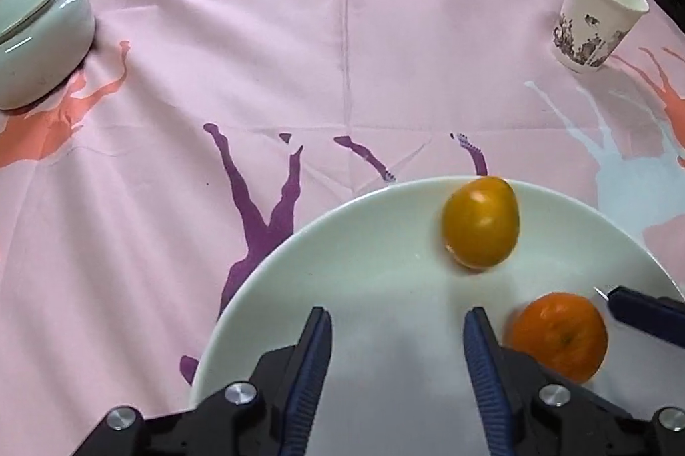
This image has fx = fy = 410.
Were the two exactly the same model, which would appear bigger in this gripper's view, the orange mandarin at pixel (561, 337) or the paper cup?
the orange mandarin
Which direction, left or right as seen in the image, should the paper cup be nudged to get it closer to the yellow-orange fruit at pixel (481, 223)?
left
Which way must the camera pan, right or left, for the paper cup to arrive at the middle of the frame?
right
